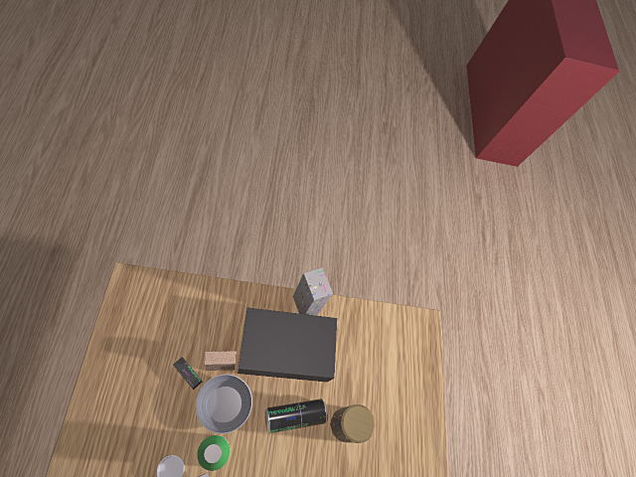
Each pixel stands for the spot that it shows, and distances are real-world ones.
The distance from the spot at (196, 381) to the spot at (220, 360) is 3 in.
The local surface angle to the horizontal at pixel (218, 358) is 1 degree.
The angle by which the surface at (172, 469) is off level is 0 degrees.
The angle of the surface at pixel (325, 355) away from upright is 90 degrees.
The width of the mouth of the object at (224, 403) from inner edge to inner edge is 5 in.
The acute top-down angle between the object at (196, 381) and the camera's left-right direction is 46 degrees.
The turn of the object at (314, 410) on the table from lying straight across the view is 9 degrees.
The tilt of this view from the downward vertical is 28 degrees.
